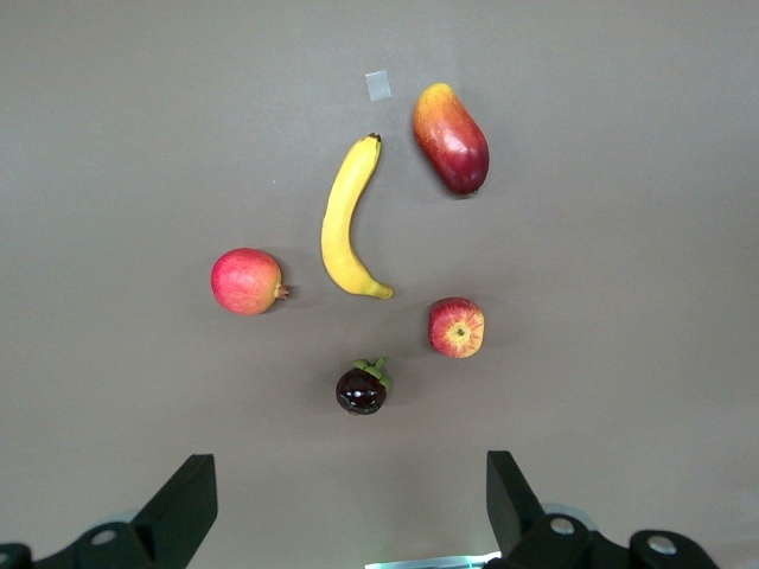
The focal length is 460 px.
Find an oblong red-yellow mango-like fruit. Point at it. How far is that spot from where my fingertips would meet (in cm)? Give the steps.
Where the fingertips would meet: at (354, 463), depth: about 16.4 cm
Oblong red-yellow mango-like fruit: at (448, 136), depth: about 47.7 cm
Ahead = object depth - fingertip depth = 47.7 - 16.4 = 31.3 cm
Right of the fingertips: about 7.9 cm
Down from the fingertips: about -22.1 cm
Straight-line distance = sqrt(ahead^2 + right^2 + down^2) = sqrt(31.3^2 + 7.9^2 + (-22.1)^2) = 39.1 cm
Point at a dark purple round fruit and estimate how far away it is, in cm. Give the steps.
Location: (359, 391)
Edge pixels: (342, 376), (376, 410)
Size in the image = sqrt((376 - 342)^2 + (410 - 376)^2) = 48 px
Real size: about 5.8 cm
Depth = focal length * real size / size in the image = 460 * 5.8 / 48 = 55.6 cm
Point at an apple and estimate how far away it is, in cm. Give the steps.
Location: (457, 319)
Edge pixels: (456, 296), (456, 357)
Size in the image = 357 - 296 = 61 px
Real size: about 6.9 cm
Depth = focal length * real size / size in the image = 460 * 6.9 / 61 = 52.0 cm
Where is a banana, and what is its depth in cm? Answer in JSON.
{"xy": [346, 269], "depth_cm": 52.9}
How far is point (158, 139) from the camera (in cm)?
52.6
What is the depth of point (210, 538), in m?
0.65
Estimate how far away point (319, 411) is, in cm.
60.5
